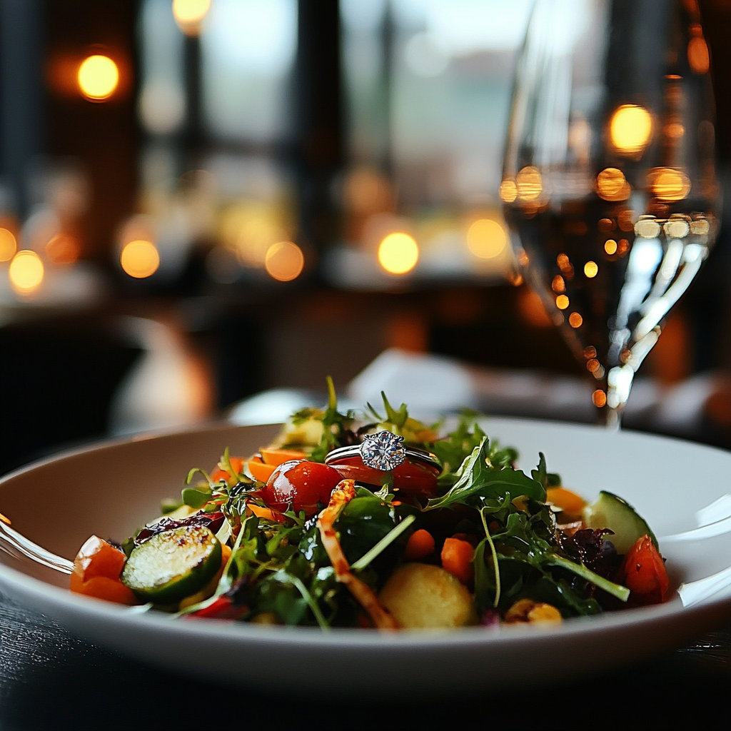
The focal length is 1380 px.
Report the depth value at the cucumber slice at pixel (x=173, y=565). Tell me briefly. Roughly 29.7cm from the viewpoint.
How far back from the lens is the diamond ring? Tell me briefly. About 32.2cm from the camera.
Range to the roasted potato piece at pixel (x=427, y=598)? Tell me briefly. Roughly 29.1cm.
